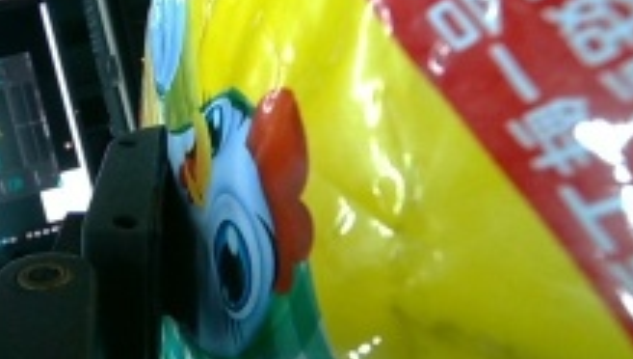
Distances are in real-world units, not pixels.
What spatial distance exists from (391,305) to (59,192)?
8.428 feet

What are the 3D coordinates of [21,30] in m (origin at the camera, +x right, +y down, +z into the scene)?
(-1.247, -0.636, 2.495)

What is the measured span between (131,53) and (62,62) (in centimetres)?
122.1

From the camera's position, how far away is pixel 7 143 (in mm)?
2427

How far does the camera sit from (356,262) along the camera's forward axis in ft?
0.220

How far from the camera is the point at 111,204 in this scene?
0.309ft

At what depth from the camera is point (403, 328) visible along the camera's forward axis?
0.211ft

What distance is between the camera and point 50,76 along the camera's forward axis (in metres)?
2.468

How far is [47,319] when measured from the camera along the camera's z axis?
69 mm

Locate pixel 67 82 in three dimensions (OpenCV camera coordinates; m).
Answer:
(-0.992, -0.390, 2.384)

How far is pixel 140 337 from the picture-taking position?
9.0 cm

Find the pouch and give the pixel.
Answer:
(489,212)

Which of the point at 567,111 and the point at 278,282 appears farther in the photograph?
the point at 278,282

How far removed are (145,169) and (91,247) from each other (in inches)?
1.05

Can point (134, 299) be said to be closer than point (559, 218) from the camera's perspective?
No

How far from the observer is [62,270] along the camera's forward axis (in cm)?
7.9

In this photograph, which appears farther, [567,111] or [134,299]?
[134,299]

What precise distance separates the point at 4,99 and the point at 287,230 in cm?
270.1
